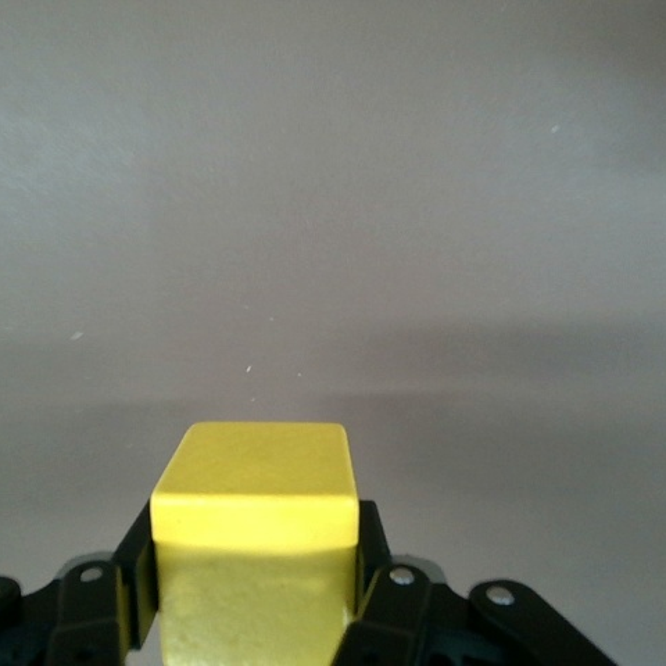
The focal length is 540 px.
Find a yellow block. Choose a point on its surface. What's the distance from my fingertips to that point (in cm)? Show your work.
Where the fingertips would meet: pixel (265, 530), depth ≈ 16.4 cm
Yellow block: pixel (255, 500), depth ≈ 12.8 cm
Forward = object depth − fingertip depth = 12.8 − 16.4 = -3.6 cm
Right of the fingertips ≈ 0.0 cm
Down from the fingertips ≈ -2.0 cm
Distance = √(forward² + right² + down²) = √((-3.6)² + 0.0² + (-2.0)²) = 4.1 cm
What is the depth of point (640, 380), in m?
0.302
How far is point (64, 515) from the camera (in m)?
0.318
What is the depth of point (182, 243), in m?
0.292
